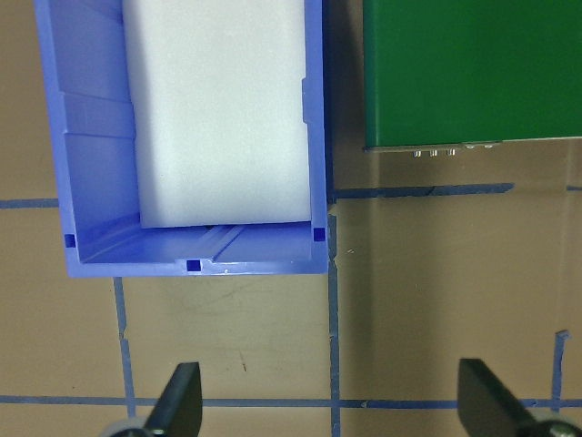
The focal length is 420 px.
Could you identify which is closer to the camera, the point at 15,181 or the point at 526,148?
the point at 526,148

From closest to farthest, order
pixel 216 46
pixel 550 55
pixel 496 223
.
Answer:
pixel 550 55, pixel 216 46, pixel 496 223

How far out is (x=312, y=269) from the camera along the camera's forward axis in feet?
1.021

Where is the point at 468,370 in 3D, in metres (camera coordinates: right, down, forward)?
(0.055, 0.047, 0.132)

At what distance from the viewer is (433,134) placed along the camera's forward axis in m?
0.352

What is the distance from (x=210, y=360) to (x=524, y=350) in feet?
1.134

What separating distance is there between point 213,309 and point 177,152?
0.590 feet

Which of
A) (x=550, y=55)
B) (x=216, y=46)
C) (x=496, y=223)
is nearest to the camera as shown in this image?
(x=550, y=55)

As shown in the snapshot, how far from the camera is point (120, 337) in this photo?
49.0cm

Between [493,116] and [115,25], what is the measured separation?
34.2cm

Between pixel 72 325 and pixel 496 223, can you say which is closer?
pixel 496 223

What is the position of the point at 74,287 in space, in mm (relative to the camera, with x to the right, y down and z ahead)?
(-253, 78, 483)

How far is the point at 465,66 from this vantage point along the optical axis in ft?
1.121

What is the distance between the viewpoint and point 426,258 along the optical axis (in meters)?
0.442

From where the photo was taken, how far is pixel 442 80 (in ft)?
1.132

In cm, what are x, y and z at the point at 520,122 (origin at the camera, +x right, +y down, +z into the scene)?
(18.6, -7.9, 34.5)

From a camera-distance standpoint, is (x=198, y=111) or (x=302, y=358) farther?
(x=302, y=358)

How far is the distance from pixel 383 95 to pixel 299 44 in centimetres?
9.7

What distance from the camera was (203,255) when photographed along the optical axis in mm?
324

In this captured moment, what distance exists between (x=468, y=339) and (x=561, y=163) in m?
0.203

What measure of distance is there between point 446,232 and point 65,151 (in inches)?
14.02

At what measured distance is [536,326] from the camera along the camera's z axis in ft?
1.461

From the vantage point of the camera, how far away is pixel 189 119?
0.405 meters
